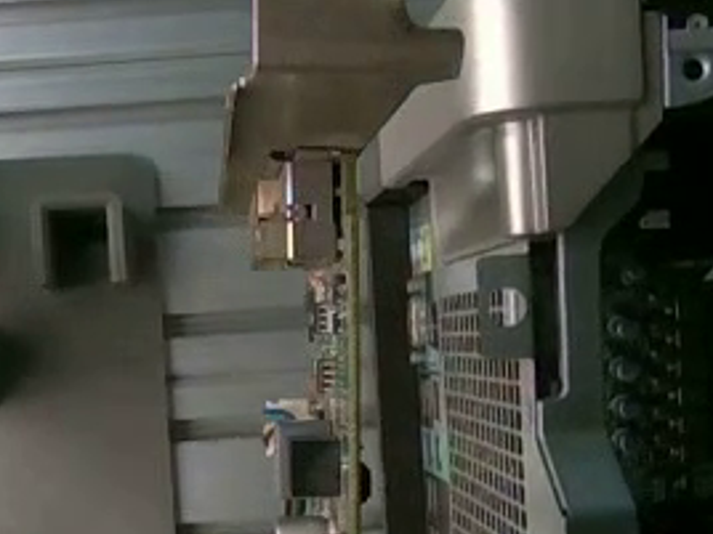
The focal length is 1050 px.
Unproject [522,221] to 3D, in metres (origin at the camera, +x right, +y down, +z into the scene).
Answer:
(0.037, -0.009, 0.246)

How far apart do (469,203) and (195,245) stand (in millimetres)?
128

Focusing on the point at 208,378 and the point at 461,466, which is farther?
the point at 208,378

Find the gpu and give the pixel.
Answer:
(325,452)

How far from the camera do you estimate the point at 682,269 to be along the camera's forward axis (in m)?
0.398

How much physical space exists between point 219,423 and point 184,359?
2.7 cm

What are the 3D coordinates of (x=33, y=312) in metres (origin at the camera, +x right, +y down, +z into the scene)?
(-0.120, 0.016, 0.381)

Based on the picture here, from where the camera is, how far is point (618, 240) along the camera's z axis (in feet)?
1.296

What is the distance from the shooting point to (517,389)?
264mm

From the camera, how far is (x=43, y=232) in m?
0.345

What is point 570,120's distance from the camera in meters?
0.241

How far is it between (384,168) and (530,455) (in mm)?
129

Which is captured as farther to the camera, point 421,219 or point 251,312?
point 251,312

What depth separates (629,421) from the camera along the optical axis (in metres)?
0.392

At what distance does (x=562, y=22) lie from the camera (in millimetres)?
240

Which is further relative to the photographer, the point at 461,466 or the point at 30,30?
the point at 30,30

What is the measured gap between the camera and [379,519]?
39.2 centimetres
